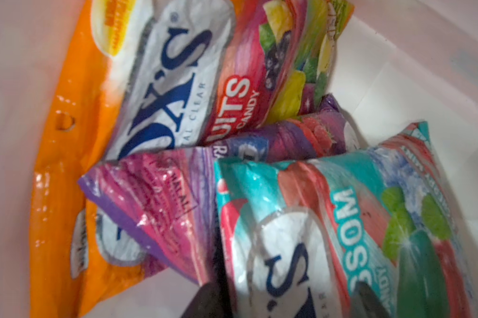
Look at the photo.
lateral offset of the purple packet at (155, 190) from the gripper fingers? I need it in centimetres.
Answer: Measured left/right from the fingertips, the purple packet at (155, 190) sits 4 cm left.
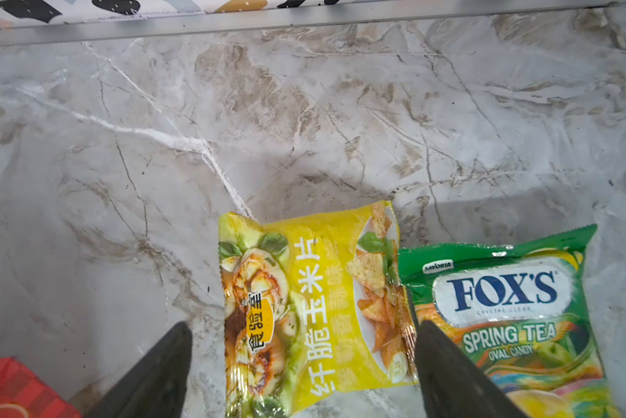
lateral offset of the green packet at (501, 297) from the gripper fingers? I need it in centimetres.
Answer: Measured left/right from the fingertips, the green packet at (501, 297) sits 14 cm right.
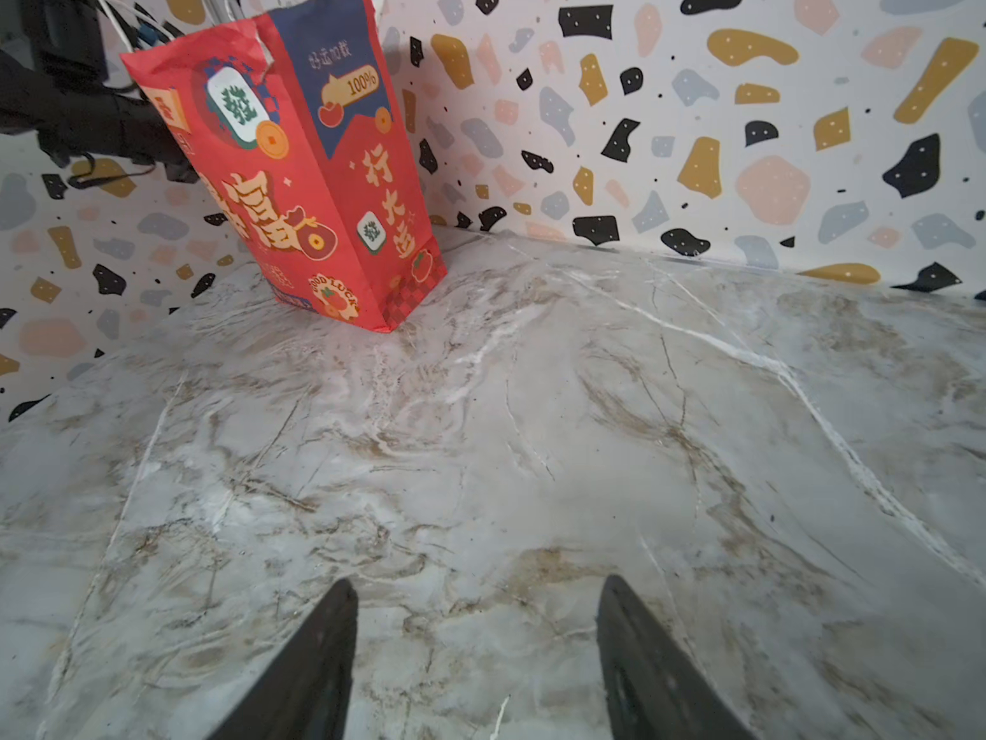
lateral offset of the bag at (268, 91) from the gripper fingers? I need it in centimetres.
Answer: Measured left/right from the fingertips, the bag at (268, 91) sits 15 cm left.
